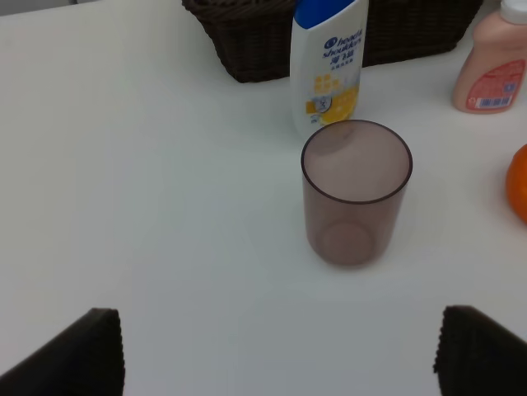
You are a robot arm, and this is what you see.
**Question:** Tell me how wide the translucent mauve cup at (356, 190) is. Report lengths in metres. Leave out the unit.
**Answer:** 0.067

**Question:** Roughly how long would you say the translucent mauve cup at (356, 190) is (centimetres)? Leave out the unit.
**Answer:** 11.0

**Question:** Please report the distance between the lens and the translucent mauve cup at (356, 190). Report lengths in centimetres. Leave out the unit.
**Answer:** 36.7

